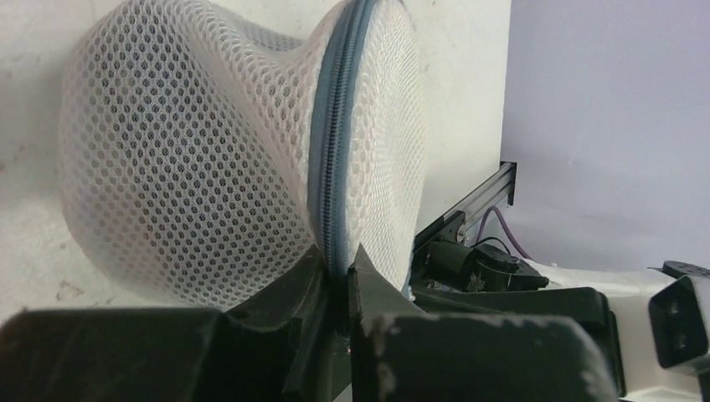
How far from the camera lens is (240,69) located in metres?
0.127

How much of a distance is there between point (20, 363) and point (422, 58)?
0.438 meters

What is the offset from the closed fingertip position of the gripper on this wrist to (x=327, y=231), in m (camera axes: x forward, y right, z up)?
(-0.041, -0.002, 0.009)

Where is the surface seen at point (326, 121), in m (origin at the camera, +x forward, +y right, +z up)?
(0.107, -0.008, 0.025)

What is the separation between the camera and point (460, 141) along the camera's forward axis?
52.9 cm

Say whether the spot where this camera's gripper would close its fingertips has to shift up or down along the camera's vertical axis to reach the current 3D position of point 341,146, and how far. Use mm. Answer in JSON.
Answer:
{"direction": "up", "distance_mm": 34}

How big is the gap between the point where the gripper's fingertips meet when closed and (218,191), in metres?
0.057

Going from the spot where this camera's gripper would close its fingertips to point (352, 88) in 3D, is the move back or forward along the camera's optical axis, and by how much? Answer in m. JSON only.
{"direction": "back", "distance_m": 0.041}

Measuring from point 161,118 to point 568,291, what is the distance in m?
0.242

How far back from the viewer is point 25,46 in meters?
0.174

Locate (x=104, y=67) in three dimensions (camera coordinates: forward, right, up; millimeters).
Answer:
(152, -106, 59)

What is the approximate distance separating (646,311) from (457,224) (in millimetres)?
361

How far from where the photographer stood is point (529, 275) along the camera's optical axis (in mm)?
421

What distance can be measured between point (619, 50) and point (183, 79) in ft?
2.050

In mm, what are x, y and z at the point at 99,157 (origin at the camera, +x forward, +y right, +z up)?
(157, -112, 21)

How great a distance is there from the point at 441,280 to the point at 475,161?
0.689 ft

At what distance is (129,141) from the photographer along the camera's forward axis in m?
0.153

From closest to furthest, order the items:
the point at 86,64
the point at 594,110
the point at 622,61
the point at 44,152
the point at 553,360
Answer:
the point at 553,360 < the point at 86,64 < the point at 44,152 < the point at 622,61 < the point at 594,110

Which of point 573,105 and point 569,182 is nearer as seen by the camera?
point 573,105

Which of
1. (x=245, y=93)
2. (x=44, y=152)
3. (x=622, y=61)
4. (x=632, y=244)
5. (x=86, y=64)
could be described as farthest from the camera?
(x=632, y=244)

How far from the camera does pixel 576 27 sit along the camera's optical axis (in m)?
0.548

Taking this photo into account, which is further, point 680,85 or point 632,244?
point 632,244

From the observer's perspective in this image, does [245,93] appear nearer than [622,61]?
Yes

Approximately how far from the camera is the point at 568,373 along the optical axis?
0.030 m

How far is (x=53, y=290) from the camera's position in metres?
0.206

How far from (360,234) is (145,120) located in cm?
10.4

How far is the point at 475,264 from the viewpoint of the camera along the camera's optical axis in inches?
18.16
